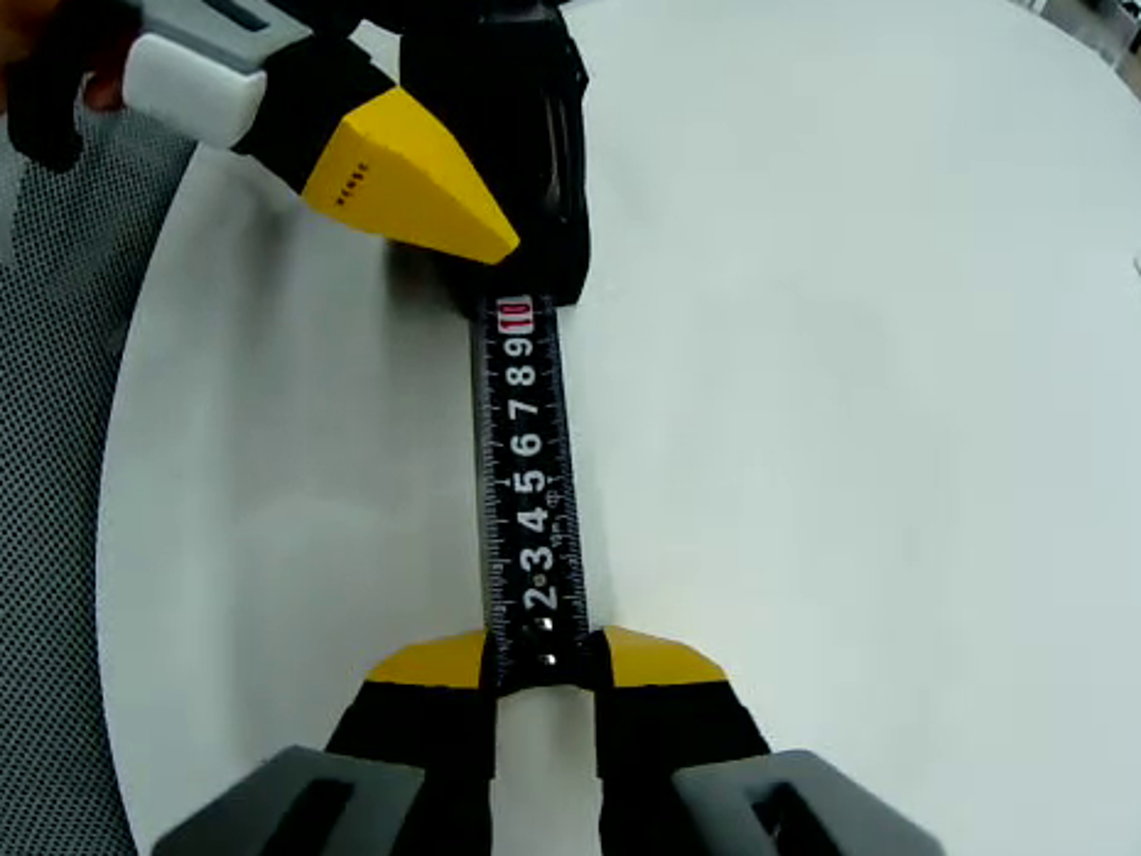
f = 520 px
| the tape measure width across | 2 cm |
